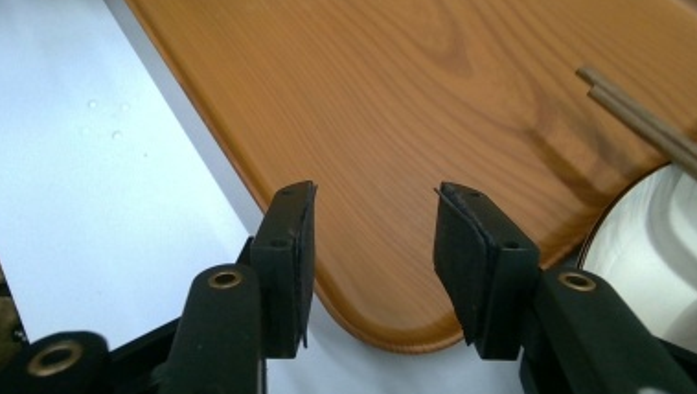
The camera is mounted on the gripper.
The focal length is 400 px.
Find the distance between the point at (282, 115) and the camera.
0.179m
Need depth of the point at (35, 280) from the camera.
0.145m
distance the chopsticks at (661, 131) and the point at (434, 389)
0.122m
Which is closer to the camera if you compare the point at (582, 223) and the point at (431, 59)?
the point at (582, 223)
Depth of the chopsticks at (661, 131) from the viewer?
0.145m
Judge whether the dish at (670, 238) lies more than 0.33m away from the camera.
no
Given 0.3m, is the point at (322, 391) nearer the camera than that?
yes
Guess how far the point at (508, 197) is from the lens.
0.167m
